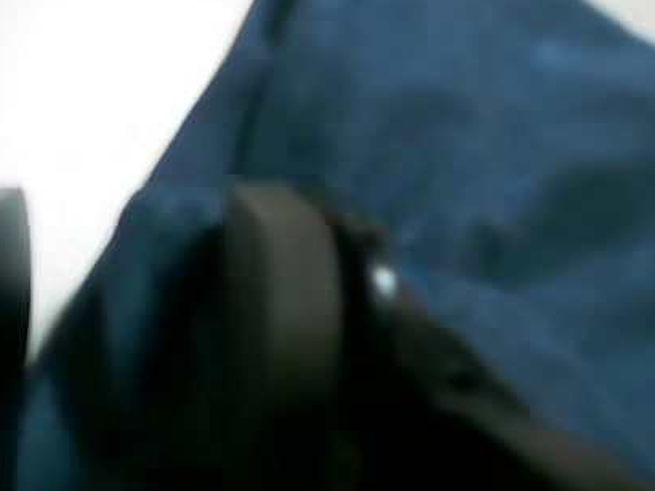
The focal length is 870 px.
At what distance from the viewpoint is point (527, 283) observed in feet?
0.565

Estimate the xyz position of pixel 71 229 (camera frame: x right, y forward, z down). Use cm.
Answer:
(-4.5, 14.6, -0.3)

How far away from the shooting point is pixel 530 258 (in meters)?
0.173

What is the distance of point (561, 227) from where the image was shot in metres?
0.176

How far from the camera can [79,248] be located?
14.4cm

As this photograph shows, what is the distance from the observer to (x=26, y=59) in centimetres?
15.9

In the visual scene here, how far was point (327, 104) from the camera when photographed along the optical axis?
6.46 inches

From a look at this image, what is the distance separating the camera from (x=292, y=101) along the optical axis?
0.529 feet

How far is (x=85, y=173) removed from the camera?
0.504ft

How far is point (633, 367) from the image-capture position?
176 millimetres
